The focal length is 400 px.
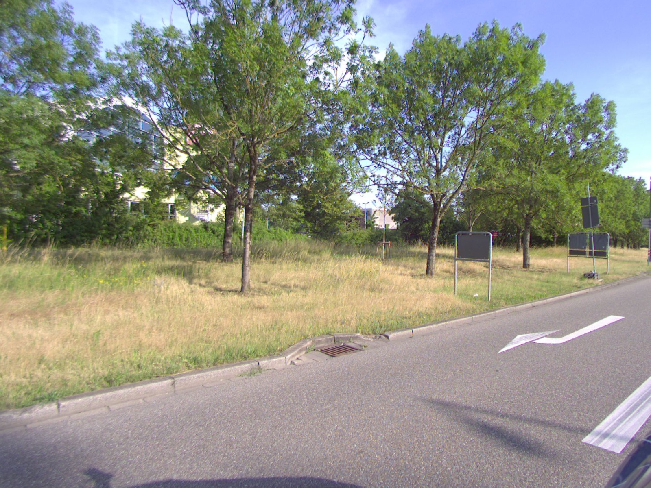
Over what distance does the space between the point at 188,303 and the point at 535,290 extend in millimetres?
9516

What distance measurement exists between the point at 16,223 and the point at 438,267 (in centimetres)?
2360

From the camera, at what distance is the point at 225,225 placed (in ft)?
56.8

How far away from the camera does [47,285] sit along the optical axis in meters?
9.97

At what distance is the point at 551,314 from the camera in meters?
8.53

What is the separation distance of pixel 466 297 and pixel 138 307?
7.49 m

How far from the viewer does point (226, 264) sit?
15.8 metres

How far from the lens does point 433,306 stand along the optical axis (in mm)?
8496

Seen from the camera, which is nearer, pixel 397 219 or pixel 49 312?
pixel 49 312

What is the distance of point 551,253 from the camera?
1200 inches

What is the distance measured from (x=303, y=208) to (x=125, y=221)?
563 inches

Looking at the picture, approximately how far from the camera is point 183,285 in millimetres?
11509

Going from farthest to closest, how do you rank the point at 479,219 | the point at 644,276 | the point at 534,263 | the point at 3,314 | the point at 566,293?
the point at 479,219 > the point at 534,263 > the point at 644,276 > the point at 566,293 > the point at 3,314

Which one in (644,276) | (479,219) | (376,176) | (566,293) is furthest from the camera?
(479,219)

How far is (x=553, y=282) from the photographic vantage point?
1368 cm

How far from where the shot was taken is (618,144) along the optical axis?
1988 centimetres

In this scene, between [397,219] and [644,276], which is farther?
[397,219]

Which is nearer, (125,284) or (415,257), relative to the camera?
(125,284)

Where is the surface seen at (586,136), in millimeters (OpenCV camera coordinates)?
(13290, -5243, 20300)

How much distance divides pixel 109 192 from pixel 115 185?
598 mm

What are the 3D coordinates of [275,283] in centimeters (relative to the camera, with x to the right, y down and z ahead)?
(-157, 120, 1276)

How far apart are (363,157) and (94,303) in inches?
380

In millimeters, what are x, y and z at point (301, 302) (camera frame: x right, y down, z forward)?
(-534, 1248, 9013)
